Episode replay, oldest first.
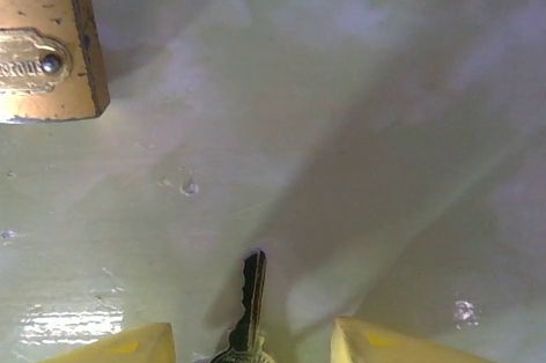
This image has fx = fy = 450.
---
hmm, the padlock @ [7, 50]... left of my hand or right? left
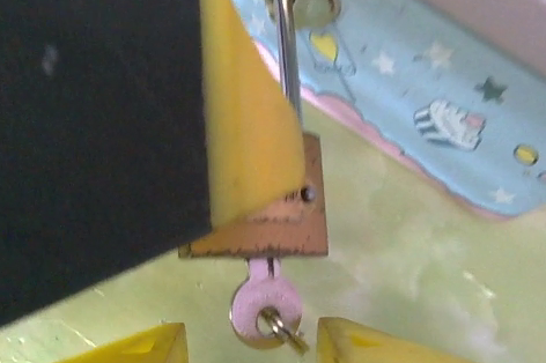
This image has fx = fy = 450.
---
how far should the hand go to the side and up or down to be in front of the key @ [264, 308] right: 0.2 centimeters; up: 0.9 centimeters
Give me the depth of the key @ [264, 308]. 8.9 centimeters
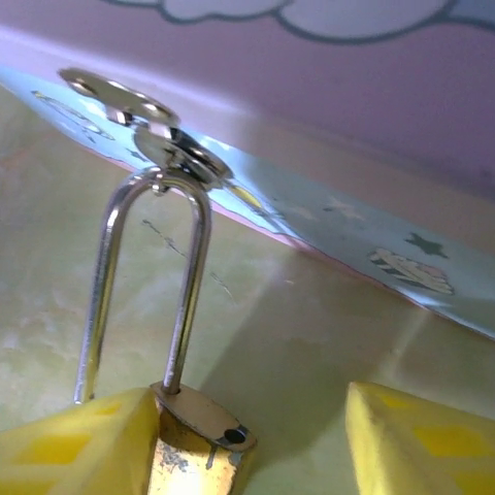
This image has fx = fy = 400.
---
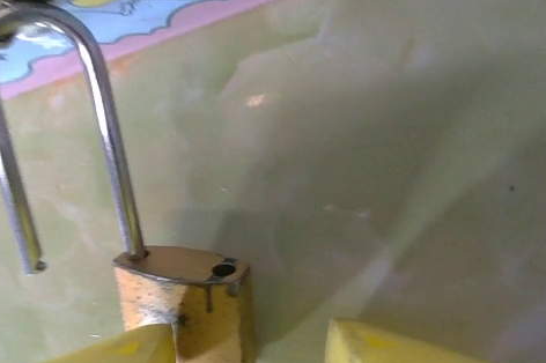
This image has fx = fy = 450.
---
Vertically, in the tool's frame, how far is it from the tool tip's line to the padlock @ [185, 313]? up: 0.6 centimeters
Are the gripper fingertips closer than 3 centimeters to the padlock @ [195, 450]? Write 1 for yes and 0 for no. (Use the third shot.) 1
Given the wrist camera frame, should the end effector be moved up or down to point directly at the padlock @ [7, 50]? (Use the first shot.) up
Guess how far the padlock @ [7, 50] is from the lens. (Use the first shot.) 7.7 centimeters
